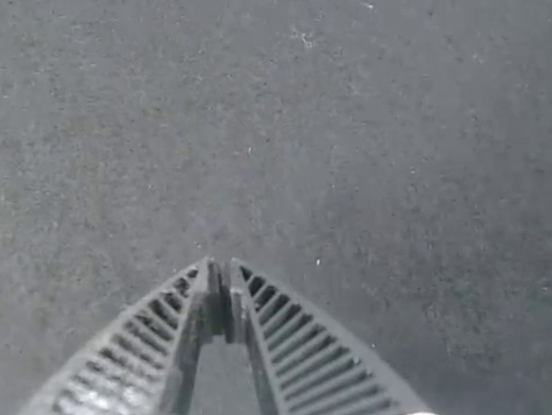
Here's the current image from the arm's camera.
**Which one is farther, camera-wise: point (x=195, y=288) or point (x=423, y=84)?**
Point (x=423, y=84)

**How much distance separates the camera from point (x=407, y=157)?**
18.3 cm

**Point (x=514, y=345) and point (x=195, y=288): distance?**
10.0 cm

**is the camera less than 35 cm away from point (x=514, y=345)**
Yes

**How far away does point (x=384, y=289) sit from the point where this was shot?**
16.9 cm

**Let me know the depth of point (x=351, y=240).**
17.6 cm

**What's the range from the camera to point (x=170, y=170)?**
19.2 cm

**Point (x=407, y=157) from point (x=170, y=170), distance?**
8.4 cm

